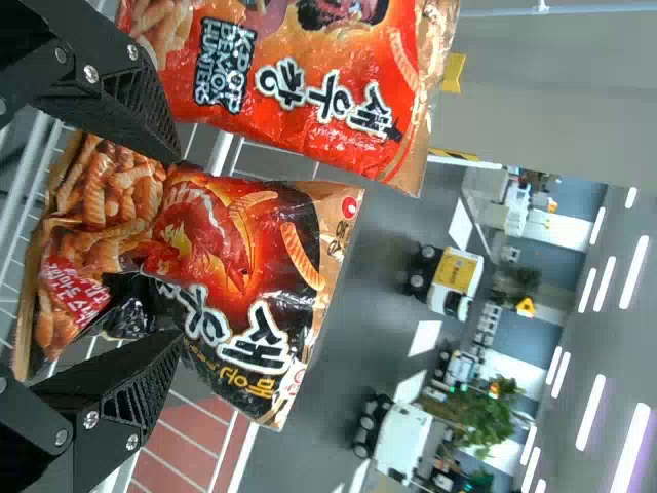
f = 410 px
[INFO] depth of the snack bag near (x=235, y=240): 9 in
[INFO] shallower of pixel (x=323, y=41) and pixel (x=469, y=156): Pixel (x=323, y=41)
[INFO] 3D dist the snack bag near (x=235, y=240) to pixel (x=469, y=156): 77 in
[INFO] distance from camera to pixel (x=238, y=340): 9 in
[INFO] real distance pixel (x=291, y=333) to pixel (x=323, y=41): 7 in
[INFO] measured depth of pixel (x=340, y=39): 10 in
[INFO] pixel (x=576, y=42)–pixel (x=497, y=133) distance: 20 in
